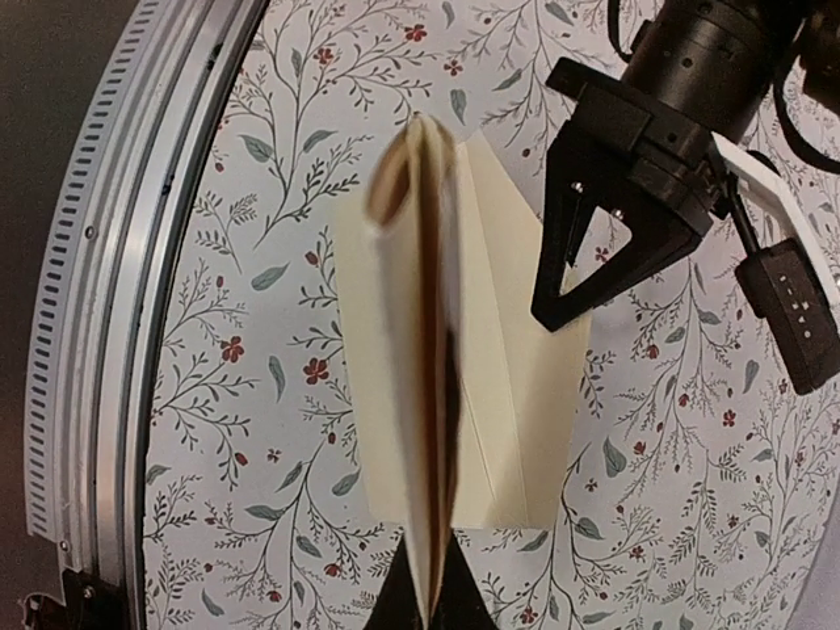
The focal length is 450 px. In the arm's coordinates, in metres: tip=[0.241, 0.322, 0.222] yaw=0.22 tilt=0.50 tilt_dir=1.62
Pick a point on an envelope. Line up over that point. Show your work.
Envelope: pixel (525, 394)
Where the gripper would land: (398, 405)
Gap right in the image ~ 0.056 m
Gap up in the image ~ 0.019 m
Image right, in the arm's axes = (cos(yaw), sin(yaw)) = (cos(0.22), sin(0.22)) = (0.976, 0.218)
Image up, in the arm's axes = (-sin(yaw), cos(yaw)) = (-0.218, 0.976)
Move = gap right * image right + gap up * image up = 0.056 * (0.976, 0.218) + 0.019 * (-0.218, 0.976) = (0.051, 0.031) m
New position = tip + move = (0.241, 0.322) + (0.051, 0.031) = (0.292, 0.353) m
Distance to move = sqrt(0.051**2 + 0.031**2) = 0.060 m
Lined up before the move (within 0.02 m)? 0.060 >= 0.02, so no
